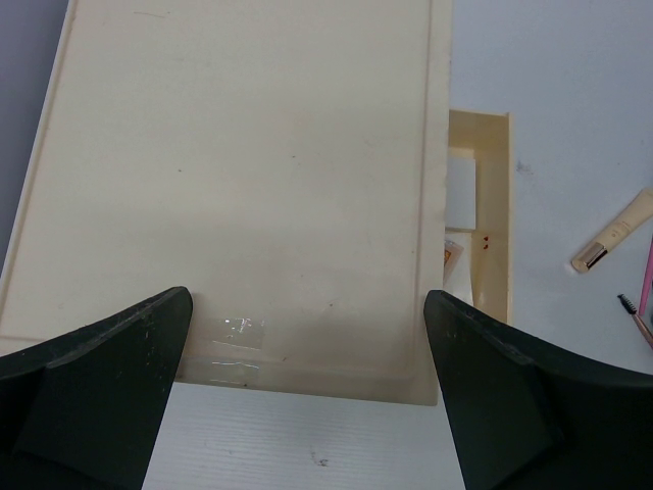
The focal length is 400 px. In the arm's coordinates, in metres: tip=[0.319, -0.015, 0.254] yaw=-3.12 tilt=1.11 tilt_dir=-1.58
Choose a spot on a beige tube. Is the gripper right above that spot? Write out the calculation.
Beige tube: at (610, 234)
Spot straight below the gripper: (307, 298)
Error right in the image ≈ 0.305 m
Error up in the image ≈ 0.088 m
Image right, in the arm's axes = (cos(yaw), sin(yaw)) = (cos(-3.12), sin(-3.12)) = (-1.000, -0.022)
Image up, in the arm's axes = (-sin(yaw), cos(yaw)) = (0.022, -1.000)
Move = error right * image right + error up * image up = 0.305 * (-1.000, -0.022) + 0.088 * (0.022, -1.000) = (-0.303, -0.095) m
Goal = tip + move = (0.319, -0.015) + (-0.303, -0.095) = (0.016, -0.110) m
Distance to move = sqrt((-0.303)^2 + (-0.095)^2) = 0.318 m
Lined up (within 0.02 m)? 0.318 >= 0.02, so no
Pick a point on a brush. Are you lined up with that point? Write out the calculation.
Brush: at (629, 306)
Spot straight below the gripper: (307, 298)
Error right in the image ≈ 0.324 m
Error up in the image ≈ 0.018 m
Image right, in the arm's axes = (cos(yaw), sin(yaw)) = (cos(-3.12), sin(-3.12)) = (-1.000, -0.022)
Image up, in the arm's axes = (-sin(yaw), cos(yaw)) = (0.022, -1.000)
Move = error right * image right + error up * image up = 0.324 * (-1.000, -0.022) + 0.018 * (0.022, -1.000) = (-0.324, -0.025) m
Goal = tip + move = (0.319, -0.015) + (-0.324, -0.025) = (-0.005, -0.040) m
Distance to move = sqrt((-0.324)^2 + (-0.025)^2) = 0.325 m
Lined up (within 0.02 m)? 0.325 >= 0.02, so no
